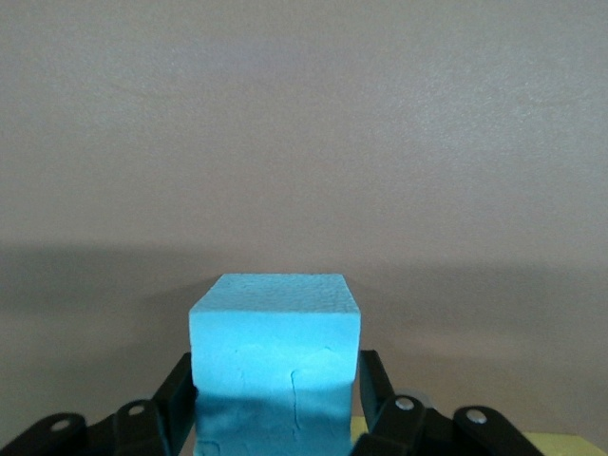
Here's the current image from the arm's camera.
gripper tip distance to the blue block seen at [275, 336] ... 0.046 m
